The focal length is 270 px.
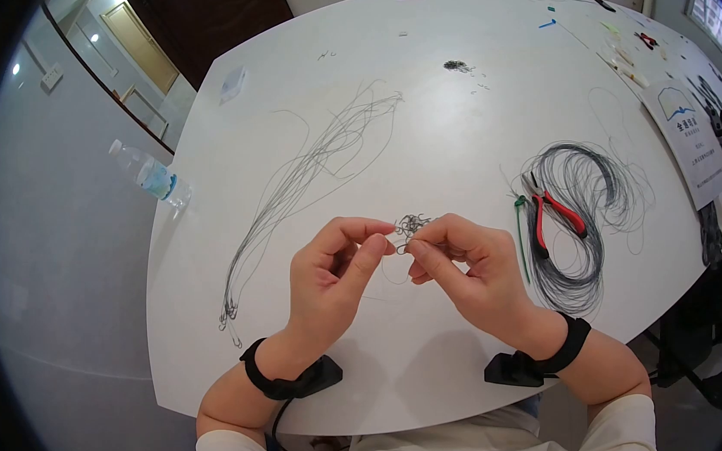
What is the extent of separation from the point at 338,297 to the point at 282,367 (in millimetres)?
93

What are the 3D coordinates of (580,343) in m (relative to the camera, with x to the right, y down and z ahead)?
(0.194, 0.108, 0.158)

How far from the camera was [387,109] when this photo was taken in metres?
0.411

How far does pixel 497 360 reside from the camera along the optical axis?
0.699 feet

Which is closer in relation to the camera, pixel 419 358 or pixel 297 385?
pixel 297 385

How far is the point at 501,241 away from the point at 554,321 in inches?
3.55

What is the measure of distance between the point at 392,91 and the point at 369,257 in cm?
34.4

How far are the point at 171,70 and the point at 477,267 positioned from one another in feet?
11.287

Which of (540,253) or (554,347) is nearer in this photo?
(554,347)

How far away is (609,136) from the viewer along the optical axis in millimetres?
285

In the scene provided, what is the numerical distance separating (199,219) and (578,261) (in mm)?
615

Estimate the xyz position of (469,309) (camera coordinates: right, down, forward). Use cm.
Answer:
(7.9, 6.3, 17.7)

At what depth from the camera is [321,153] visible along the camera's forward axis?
41.1cm

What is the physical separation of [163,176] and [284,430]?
46.5 centimetres

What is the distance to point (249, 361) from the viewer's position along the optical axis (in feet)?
0.734

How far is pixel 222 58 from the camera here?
0.692 metres

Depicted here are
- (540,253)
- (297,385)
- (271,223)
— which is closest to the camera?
(297,385)

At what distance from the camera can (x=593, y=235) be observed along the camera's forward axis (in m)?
0.252

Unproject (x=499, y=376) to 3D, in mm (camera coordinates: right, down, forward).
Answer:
(133, 151, 204)

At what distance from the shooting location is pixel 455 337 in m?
0.274

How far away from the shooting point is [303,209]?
382 millimetres

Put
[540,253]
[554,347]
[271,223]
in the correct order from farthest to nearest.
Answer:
[271,223] → [540,253] → [554,347]
